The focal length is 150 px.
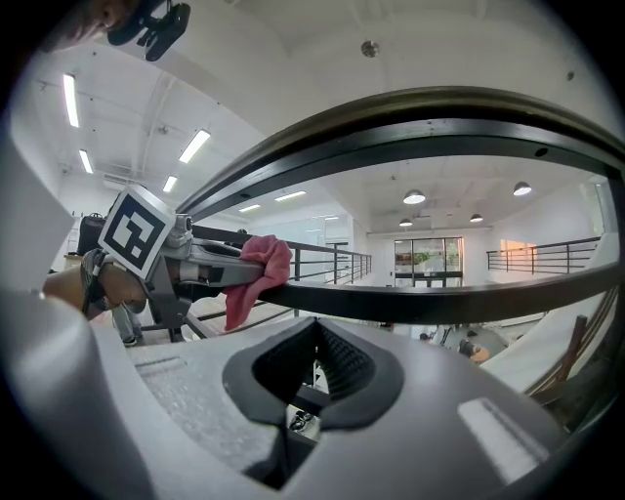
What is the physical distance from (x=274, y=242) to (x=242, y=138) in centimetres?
351.8

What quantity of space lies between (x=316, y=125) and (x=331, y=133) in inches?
0.98

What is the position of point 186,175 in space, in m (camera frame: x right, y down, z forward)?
(-3.892, -2.125, 3.270)

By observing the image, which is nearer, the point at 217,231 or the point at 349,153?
the point at 349,153

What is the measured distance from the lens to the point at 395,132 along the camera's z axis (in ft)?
0.397

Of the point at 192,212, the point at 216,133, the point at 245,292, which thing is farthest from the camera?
the point at 216,133

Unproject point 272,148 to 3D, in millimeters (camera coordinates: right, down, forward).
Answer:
(-63, -139, 182)

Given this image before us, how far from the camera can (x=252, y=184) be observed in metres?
0.220

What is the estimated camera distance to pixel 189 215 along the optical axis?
1.206 feet

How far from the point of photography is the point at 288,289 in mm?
197

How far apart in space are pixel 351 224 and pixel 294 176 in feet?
14.532

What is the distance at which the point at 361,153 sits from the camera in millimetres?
151

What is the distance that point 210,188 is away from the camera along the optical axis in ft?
0.894

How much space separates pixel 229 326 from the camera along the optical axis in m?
0.180

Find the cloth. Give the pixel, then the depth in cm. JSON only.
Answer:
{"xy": [274, 262], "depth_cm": 19.9}

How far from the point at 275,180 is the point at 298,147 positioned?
62 mm

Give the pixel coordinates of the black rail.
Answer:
[440,299]

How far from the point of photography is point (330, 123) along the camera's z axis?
14.2 centimetres

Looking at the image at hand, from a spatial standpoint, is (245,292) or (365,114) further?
(245,292)
